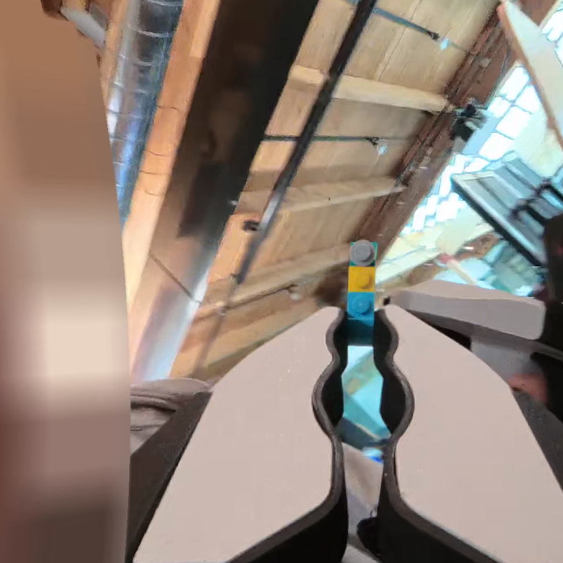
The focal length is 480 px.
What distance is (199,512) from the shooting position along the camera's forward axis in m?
0.070

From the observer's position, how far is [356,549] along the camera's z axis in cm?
30.5

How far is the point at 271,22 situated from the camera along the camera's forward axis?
2422mm

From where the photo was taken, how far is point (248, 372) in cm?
10.1

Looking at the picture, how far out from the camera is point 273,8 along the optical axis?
7.854 ft

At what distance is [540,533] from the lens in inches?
2.28

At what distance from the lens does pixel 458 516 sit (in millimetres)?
62

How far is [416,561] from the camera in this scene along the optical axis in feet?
0.208

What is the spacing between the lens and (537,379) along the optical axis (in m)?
0.160
